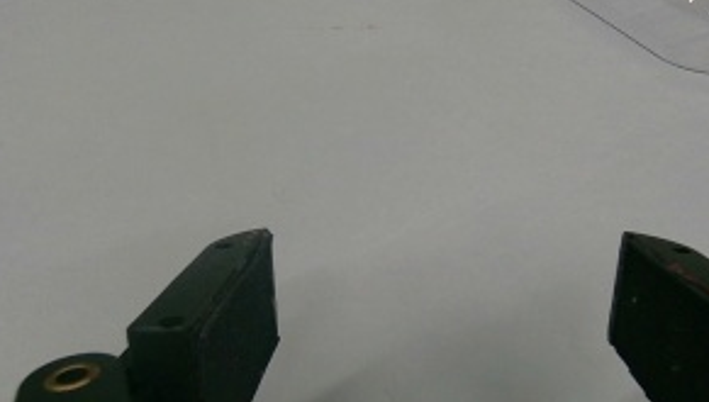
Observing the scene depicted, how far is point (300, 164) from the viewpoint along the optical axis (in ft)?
0.736

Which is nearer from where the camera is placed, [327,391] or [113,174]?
[327,391]

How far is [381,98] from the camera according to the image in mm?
255

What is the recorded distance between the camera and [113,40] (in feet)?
0.943

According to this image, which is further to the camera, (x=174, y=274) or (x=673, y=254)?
(x=174, y=274)

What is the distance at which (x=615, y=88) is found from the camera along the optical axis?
0.257 m

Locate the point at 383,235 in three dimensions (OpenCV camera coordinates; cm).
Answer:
(1.1, 1.3, 19.7)

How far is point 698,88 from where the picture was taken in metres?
0.255

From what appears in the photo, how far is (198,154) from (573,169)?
0.518ft

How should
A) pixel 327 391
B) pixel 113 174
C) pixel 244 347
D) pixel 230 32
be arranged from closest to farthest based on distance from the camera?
pixel 244 347 → pixel 327 391 → pixel 113 174 → pixel 230 32

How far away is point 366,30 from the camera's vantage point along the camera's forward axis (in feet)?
0.975

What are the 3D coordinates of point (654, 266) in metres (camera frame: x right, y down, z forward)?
(0.052, 0.011, 0.087)

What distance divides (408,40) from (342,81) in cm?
5.2

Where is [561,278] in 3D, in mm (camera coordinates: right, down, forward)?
(74, 28, 182)

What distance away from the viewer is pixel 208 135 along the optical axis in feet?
0.775

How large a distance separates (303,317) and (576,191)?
0.121 meters

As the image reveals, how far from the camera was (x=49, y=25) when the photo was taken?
0.959 ft

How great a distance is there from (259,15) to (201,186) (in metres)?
0.136

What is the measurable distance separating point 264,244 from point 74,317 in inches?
3.78

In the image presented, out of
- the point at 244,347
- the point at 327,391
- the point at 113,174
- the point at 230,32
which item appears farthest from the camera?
the point at 230,32

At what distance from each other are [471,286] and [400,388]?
4.6 cm

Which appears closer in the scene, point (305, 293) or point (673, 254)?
point (673, 254)

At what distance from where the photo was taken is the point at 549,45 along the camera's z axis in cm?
28.4
